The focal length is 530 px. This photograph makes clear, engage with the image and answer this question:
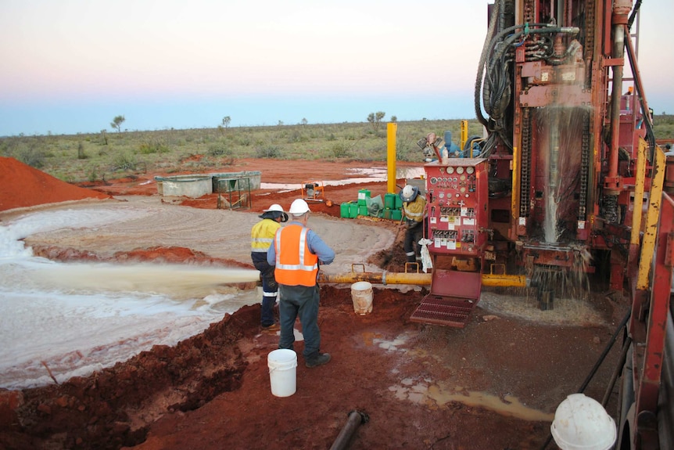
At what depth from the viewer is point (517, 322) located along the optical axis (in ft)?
23.5

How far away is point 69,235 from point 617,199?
11.6 meters

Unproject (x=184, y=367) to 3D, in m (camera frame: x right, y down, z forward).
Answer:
(-1.83, 1.70, 6.36)

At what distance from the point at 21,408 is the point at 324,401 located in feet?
9.87

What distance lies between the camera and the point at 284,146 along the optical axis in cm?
4828

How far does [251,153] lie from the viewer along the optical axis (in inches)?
1670

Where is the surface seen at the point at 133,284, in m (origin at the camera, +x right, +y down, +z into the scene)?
(-3.53, 1.03, 9.23)

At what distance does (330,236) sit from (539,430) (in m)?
8.65

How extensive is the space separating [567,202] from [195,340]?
5.48m

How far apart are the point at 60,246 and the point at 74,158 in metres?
30.7

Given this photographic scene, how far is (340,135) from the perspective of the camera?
5831 centimetres

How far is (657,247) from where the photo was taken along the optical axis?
3.09 meters

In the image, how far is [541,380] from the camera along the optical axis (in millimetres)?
5785

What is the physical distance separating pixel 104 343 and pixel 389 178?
33.3ft

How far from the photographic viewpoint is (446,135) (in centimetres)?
1188

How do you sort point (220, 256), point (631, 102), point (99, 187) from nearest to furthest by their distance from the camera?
point (631, 102), point (220, 256), point (99, 187)

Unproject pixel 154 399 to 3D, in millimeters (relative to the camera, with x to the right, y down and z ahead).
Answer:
(-1977, 1888, 5762)

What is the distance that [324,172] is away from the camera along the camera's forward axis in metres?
30.1

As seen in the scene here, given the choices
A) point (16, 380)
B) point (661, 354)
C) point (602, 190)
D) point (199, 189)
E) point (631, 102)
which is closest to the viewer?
point (661, 354)

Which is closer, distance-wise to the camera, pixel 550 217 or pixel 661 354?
pixel 661 354

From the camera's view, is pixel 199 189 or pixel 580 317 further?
pixel 199 189

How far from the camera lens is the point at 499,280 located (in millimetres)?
7488

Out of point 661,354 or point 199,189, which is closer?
point 661,354
